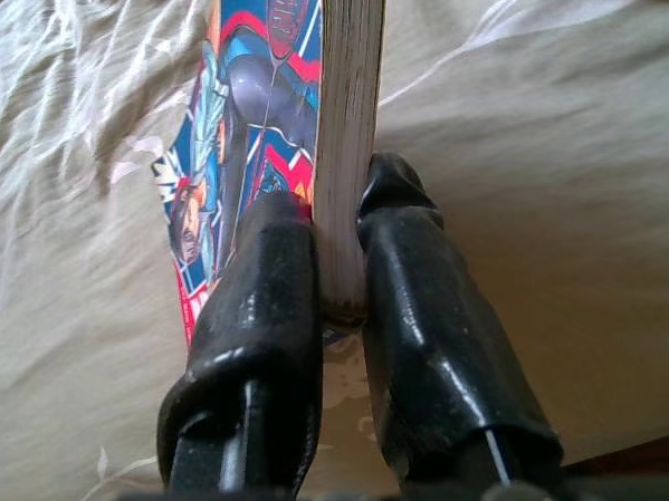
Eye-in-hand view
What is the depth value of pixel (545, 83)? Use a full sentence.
Seen from the camera, pixel (545, 83) lies at a depth of 0.183 meters.
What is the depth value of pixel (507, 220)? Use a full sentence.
Seen from the camera, pixel (507, 220) lies at a depth of 0.182 meters.
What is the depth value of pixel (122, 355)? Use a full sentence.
Seen from the camera, pixel (122, 355) lies at a depth of 0.283 meters.
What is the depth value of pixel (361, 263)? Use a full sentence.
Seen from the camera, pixel (361, 263) lies at a depth of 0.080 meters.
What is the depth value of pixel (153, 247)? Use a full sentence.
Seen from the camera, pixel (153, 247) lies at a depth of 0.285 meters.
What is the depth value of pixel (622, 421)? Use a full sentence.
Seen from the camera, pixel (622, 421) lies at a depth of 0.164 meters.
